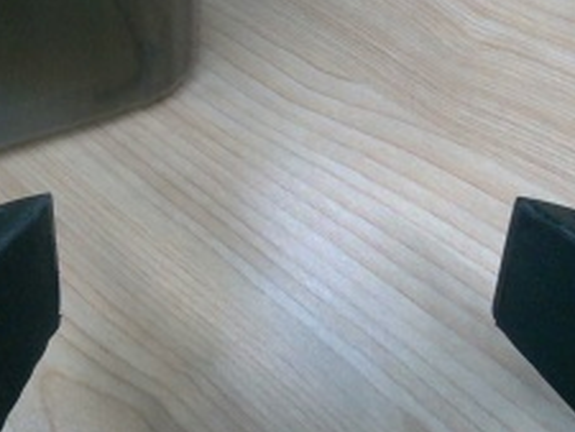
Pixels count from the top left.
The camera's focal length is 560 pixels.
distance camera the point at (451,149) 6.8 in
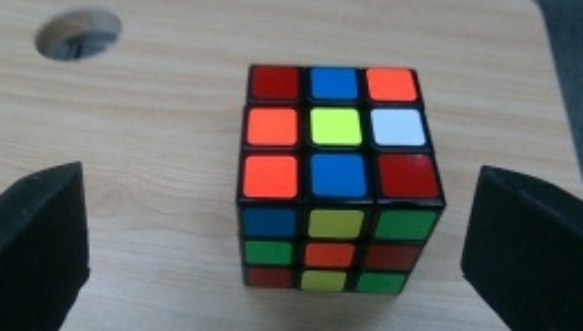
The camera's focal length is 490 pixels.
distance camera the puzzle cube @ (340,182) 5.4 in
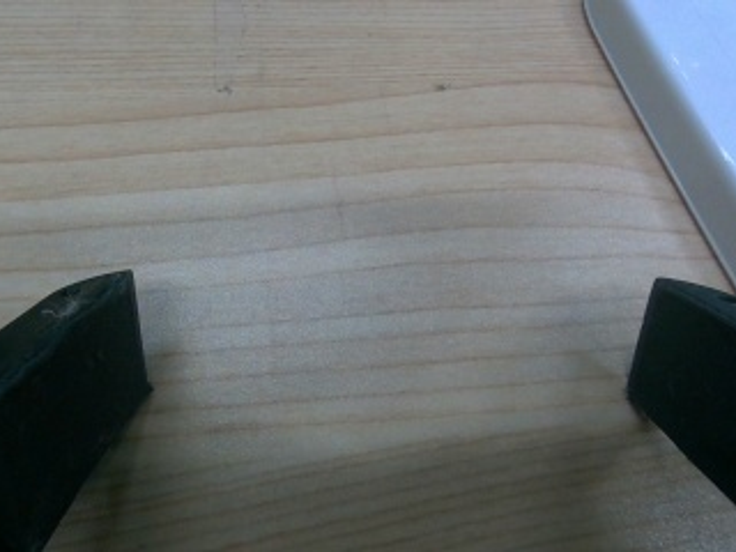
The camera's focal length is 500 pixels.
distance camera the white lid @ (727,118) 4.6 in
